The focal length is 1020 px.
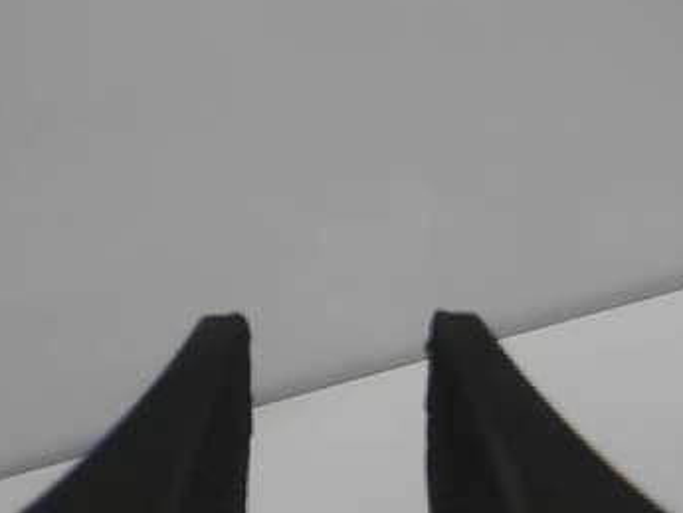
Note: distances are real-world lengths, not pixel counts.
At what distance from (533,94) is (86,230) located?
0.740 ft

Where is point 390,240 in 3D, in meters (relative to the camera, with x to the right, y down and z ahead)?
(0.026, -0.008, 0.531)

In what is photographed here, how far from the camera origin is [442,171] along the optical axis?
1.674ft

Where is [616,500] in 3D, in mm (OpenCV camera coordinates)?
(22, 19, 84)

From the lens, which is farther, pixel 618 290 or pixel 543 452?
pixel 618 290

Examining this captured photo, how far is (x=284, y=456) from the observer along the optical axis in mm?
534

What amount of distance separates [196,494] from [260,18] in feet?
1.219

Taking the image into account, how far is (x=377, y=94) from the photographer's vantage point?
1.555 ft

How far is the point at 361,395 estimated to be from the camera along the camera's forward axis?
1.832 feet

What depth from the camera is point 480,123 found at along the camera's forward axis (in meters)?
0.497

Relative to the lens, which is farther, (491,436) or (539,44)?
(539,44)

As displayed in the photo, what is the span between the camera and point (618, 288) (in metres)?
0.583

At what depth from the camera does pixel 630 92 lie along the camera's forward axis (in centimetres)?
50.3

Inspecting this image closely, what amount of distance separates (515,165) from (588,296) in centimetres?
10.8

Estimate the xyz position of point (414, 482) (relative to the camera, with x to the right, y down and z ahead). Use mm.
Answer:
(35, 107, 505)

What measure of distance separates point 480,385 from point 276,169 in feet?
1.294

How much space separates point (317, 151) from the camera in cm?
48.8

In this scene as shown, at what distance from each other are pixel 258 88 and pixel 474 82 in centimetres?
10.4

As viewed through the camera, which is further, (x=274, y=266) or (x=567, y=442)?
(x=274, y=266)

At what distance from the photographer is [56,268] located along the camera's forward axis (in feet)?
1.642

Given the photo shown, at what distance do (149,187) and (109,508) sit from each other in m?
0.411
